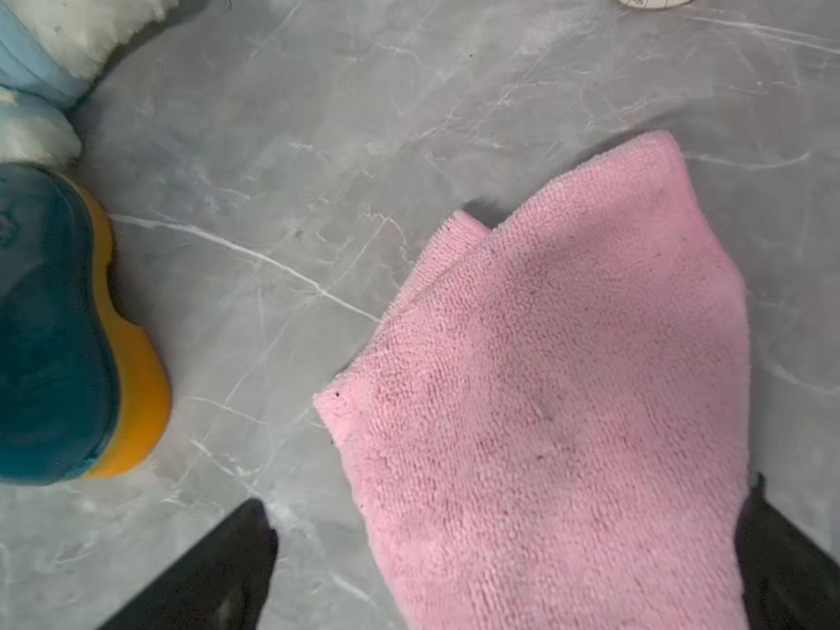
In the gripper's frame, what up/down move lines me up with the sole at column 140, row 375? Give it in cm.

7.4 down

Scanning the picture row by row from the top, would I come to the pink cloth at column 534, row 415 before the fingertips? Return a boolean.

true

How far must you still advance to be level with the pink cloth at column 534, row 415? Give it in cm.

6.2

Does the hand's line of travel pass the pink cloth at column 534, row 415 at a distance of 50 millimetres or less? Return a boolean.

true

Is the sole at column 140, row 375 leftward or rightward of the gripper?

left

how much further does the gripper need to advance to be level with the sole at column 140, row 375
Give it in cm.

13.2

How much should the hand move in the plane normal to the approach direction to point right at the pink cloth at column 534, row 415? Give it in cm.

1.6 right; 3.2 down

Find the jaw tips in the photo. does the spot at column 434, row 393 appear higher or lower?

higher

